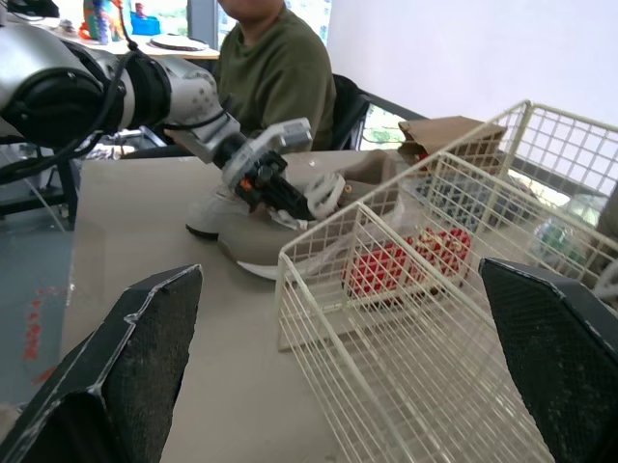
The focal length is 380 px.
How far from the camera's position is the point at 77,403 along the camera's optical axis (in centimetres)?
5.5

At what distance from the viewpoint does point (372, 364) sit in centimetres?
33.3

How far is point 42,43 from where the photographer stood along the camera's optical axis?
28.6 cm

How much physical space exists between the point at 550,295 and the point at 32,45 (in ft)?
1.193

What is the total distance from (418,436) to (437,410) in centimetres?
3.3

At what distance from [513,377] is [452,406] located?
25.6 centimetres

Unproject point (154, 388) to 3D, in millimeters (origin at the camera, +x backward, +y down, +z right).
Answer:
(-72, 30, -30)

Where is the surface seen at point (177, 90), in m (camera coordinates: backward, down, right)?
(-0.379, -0.145, -0.133)

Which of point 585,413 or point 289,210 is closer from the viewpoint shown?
point 585,413

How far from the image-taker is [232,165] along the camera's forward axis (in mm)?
425

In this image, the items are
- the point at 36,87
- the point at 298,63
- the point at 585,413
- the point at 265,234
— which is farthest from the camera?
the point at 298,63

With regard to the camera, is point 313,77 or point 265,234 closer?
point 265,234

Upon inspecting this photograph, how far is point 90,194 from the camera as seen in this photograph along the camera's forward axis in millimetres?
543

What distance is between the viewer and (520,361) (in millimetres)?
83

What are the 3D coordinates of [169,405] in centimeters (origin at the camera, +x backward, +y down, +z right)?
(-7.8, 3.6, -2.9)

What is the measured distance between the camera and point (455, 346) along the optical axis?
1.176 ft

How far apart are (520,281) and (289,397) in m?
0.257

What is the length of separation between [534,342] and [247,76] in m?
1.010

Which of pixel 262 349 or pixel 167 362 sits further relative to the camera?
pixel 262 349

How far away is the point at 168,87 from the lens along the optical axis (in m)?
0.367

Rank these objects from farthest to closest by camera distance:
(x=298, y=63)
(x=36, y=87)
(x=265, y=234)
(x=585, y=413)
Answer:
(x=298, y=63)
(x=265, y=234)
(x=36, y=87)
(x=585, y=413)

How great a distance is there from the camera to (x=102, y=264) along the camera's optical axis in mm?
419

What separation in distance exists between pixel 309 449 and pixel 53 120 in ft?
1.033
